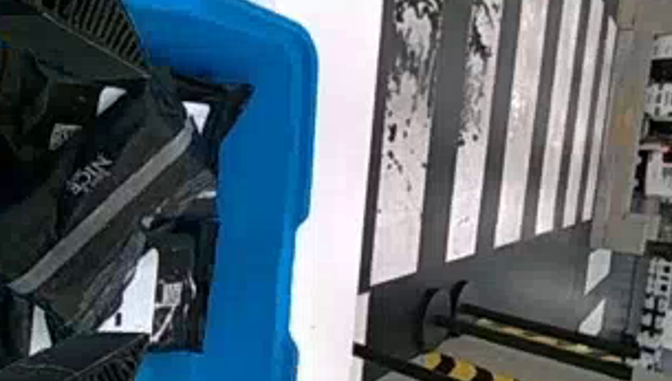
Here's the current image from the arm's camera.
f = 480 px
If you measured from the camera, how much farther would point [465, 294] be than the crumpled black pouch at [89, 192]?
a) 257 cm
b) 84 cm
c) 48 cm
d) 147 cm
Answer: a
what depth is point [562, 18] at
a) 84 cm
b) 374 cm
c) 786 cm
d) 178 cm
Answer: b
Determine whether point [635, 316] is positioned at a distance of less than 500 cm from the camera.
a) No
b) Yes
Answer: a
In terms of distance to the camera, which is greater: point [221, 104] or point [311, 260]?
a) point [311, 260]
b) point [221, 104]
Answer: a
